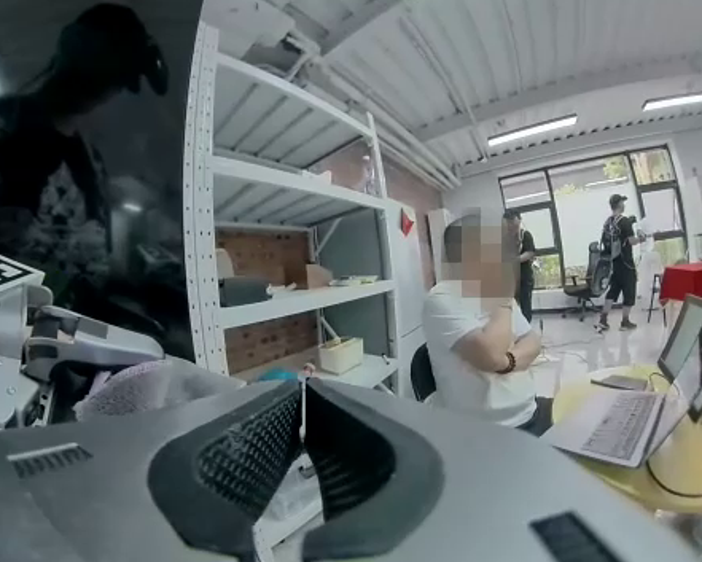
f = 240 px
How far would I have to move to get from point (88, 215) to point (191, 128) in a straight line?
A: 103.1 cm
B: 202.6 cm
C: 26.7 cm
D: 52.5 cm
D
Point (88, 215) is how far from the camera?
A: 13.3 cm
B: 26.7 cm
A
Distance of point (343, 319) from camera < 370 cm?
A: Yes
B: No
A
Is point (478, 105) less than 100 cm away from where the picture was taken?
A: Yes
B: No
B
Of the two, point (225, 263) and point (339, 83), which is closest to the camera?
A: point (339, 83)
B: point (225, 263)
B
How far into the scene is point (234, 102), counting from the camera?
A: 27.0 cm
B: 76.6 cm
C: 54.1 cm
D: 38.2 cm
B
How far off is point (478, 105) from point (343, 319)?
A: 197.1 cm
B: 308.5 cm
B
